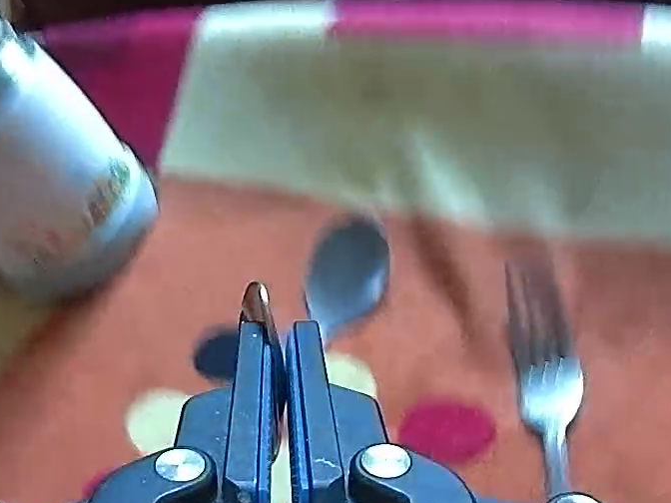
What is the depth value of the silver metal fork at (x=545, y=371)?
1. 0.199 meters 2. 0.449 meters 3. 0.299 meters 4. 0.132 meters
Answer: 1
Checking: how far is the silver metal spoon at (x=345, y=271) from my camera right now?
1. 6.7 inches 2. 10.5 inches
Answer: 2
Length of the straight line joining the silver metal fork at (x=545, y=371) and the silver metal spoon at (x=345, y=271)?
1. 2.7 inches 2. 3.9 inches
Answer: 2
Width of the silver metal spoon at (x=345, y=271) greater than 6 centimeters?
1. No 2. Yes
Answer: 1
